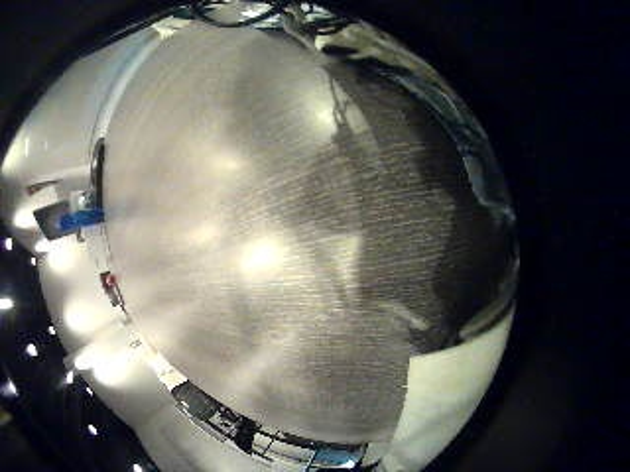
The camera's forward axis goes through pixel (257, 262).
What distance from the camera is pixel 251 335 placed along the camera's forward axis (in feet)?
0.334

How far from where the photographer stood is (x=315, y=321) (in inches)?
2.80

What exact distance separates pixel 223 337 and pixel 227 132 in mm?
155

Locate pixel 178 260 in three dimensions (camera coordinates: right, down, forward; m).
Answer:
(-0.073, -0.001, 0.127)

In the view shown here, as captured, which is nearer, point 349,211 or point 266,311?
point 349,211

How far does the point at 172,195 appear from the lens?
0.352 ft

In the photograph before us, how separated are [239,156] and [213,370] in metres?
0.236

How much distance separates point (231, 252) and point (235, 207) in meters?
0.027

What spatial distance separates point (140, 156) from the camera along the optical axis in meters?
0.131

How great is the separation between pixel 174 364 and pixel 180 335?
25.8 cm

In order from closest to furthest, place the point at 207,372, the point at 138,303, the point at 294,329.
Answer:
1. the point at 294,329
2. the point at 207,372
3. the point at 138,303

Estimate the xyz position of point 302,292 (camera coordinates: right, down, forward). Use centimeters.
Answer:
(2.3, 1.5, 7.1)

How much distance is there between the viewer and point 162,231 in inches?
5.15

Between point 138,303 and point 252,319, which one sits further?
point 138,303

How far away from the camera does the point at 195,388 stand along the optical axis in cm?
87.5

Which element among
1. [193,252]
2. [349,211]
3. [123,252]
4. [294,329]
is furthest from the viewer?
[123,252]

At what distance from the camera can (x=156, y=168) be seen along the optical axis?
11.3 cm

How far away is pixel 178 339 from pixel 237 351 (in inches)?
5.81

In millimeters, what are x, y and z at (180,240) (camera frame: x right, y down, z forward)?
(-65, -18, 117)

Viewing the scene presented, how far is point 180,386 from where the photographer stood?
33.21 inches

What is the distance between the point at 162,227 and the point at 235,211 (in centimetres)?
9.6

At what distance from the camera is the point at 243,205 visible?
75 mm
